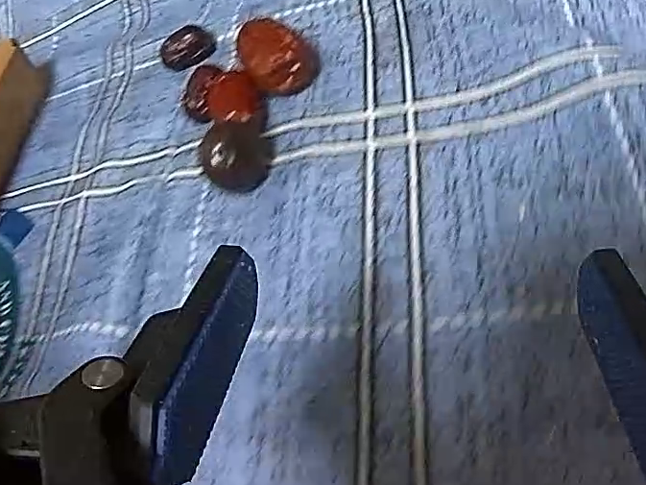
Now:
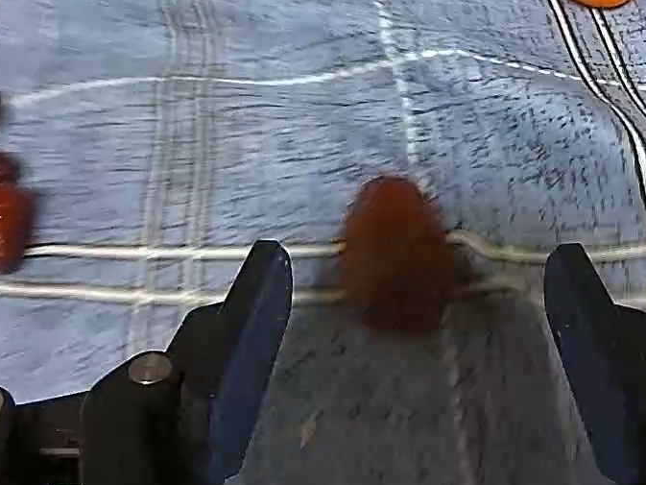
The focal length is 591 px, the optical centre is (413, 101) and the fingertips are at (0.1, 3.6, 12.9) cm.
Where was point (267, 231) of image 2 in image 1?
[467, 83]
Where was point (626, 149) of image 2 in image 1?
out of view
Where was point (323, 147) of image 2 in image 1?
[502, 24]
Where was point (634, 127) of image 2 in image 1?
out of view
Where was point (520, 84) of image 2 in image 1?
out of view
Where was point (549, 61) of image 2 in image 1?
out of view
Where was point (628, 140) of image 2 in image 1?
out of view
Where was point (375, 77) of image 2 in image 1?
out of view
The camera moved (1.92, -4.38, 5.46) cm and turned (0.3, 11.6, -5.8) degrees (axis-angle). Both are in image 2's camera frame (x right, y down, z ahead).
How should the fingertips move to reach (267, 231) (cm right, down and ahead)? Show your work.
Match in image 1: (467, 83)
Lens distortion: small
Corrected for the turn = (467, 83) rotated by (-0.3, -11.6, 5.8) degrees = (349, 86)
Shift in y = 86 − 231 = -145 px
Pixels from centre = 86 − 101 = -15 px
Depth = (focal length × move down − pixels from centre × move ahead) ÷ shift = (591 × (-4.38) − (-15) × 5.46) ÷ (-145) = (-2588.58 − (-81.9)) ÷ (-145) = -2506.68 ÷ (-145) = 17.3 cm
Right of the camera ≈ -4.5 cm
Down from the camera ≈ 4.0 cm
Offset = (right, down, depth) − fingertips = (-4.5, 4.0, 17.3) − (0.1, 3.6, 12.9) = (-4.6, 0.4, 4.4) cm
Would closing now pinch that exact spot? no
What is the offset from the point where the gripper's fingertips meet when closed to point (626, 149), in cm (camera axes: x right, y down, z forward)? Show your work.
Match in image 1: out of view, so can't triangulate
Estimated depth ≈ 16.3 cm
Right of the camera ≈ 6.2 cm
Down from the camera ≈ 1.4 cm
Offset = (right, down, depth) − fingertips = (6.2, 1.4, 16.3) − (0.1, 3.6, 12.9) = (6.1, -2.2, 3.4) cm
Would closing now pinch that exact spot? no
